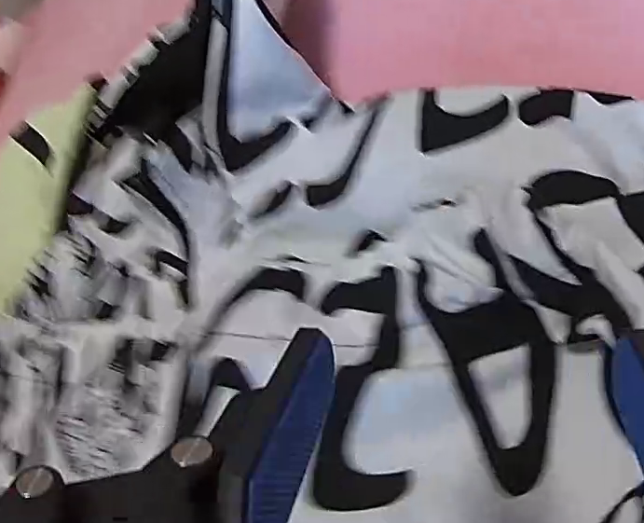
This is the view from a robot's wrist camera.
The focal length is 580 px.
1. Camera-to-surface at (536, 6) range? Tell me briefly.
Looks like 25.8 centimetres.
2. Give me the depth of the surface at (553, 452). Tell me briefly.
17.4 centimetres.
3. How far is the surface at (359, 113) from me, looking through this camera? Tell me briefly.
Depth: 30.1 centimetres.
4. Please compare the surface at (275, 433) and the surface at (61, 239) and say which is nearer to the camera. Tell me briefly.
Closer: the surface at (275, 433)
